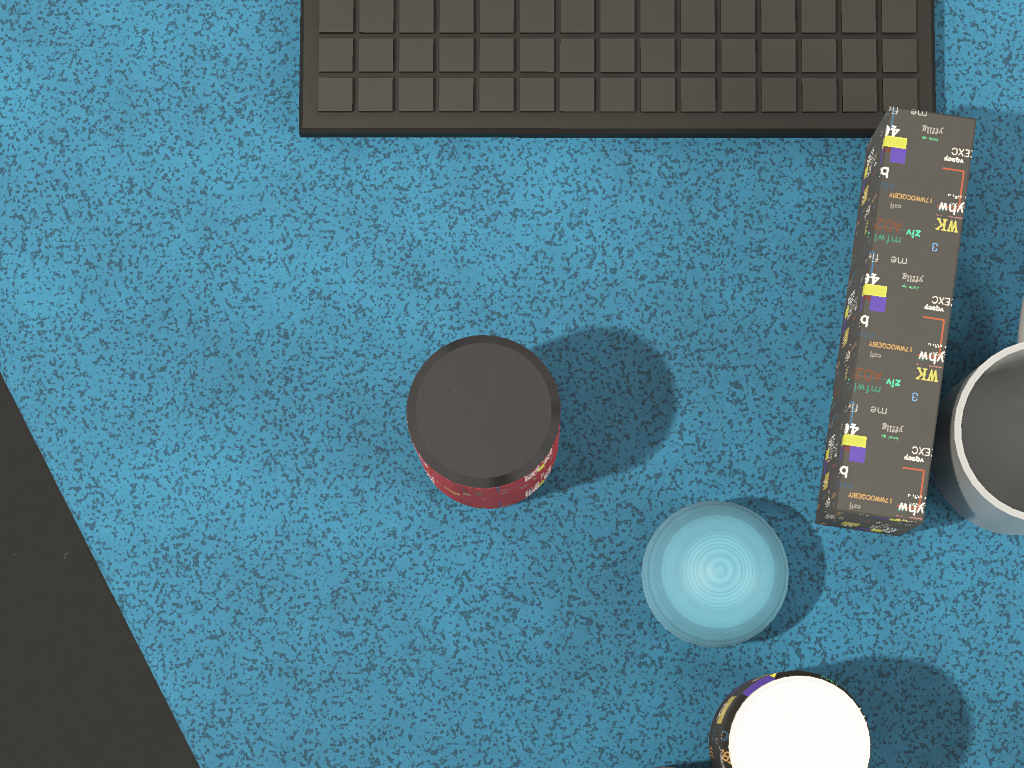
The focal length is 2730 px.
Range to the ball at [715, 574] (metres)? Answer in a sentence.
In this image, the depth of the ball at [715, 574] is roughly 1.21 m.
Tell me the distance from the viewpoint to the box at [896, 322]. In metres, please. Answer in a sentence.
Measured from the camera, the box at [896, 322] is 1.20 m away.
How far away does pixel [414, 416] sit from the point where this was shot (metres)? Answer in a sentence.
Measured from the camera, pixel [414, 416] is 1.16 m away.
